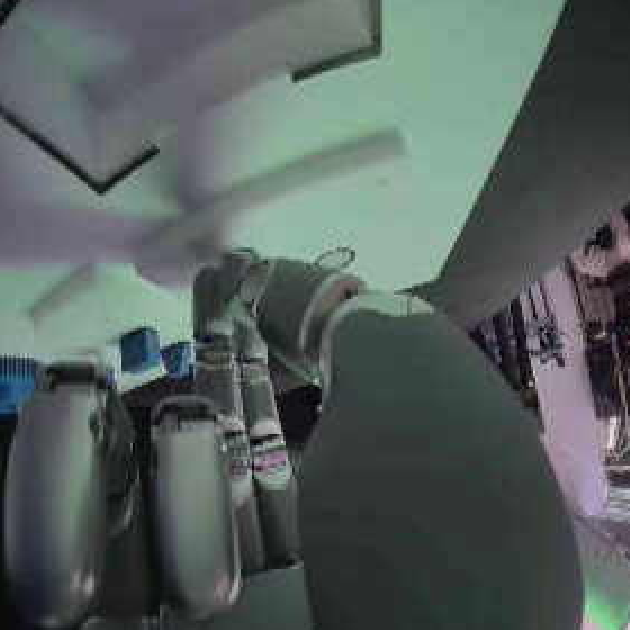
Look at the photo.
Along the viewing direction, how far away is the spot at pixel (122,253), in mm? Reply in plain English.
The camera is 109 mm from the spot at pixel (122,253).
Who's closer to the camera, the spot at pixel (48,334) or the spot at pixel (520,383)? Reply in plain English.
That's the spot at pixel (48,334).
Say how far the spot at pixel (489,262) is from the spot at pixel (48,334). [mm] Reply in plain English.
337 mm or so.
the depth at the spot at pixel (545,151), in mm? Reply in plain English.
The spot at pixel (545,151) sits about 125 mm away.
Please tell me the depth of the spot at pixel (570,406) as seen from the camera. [mm] Reply in plain English.
It's roughly 2117 mm from the lens.
Tell me the distance from the viewpoint to the spot at pixel (489,262). [mm] Reply in plain English.
Roughly 258 mm.
How far away from the viewer does the spot at pixel (165,91) sit, in mm? Reply in plain English.
It's roughly 51 mm from the lens.
